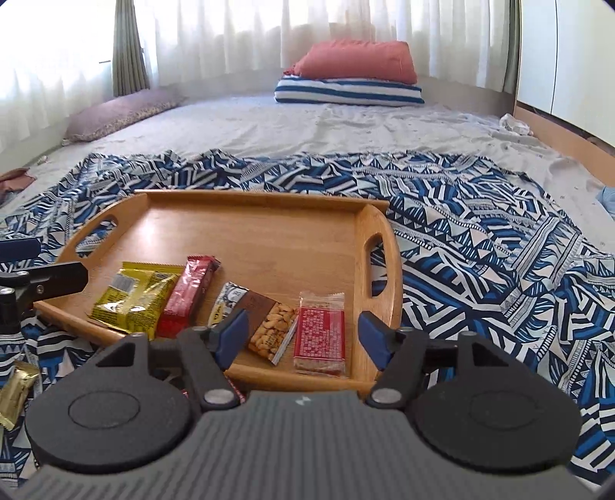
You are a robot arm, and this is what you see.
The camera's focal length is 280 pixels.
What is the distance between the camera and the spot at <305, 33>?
1229mm.
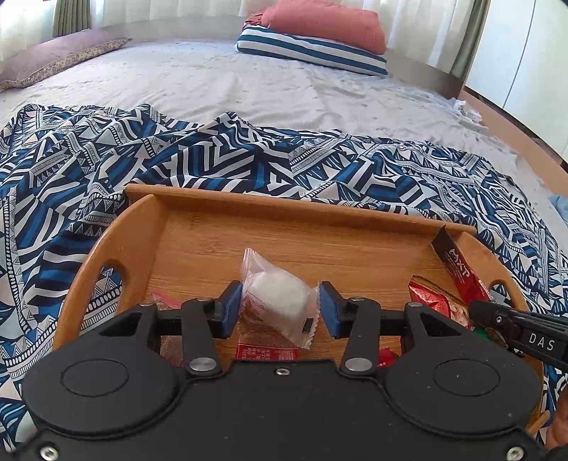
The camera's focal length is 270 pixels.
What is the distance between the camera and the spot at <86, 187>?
211mm.
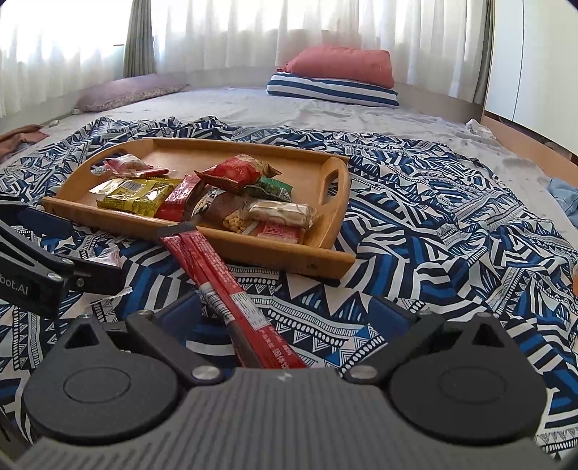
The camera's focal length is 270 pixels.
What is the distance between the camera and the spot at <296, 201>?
304mm.
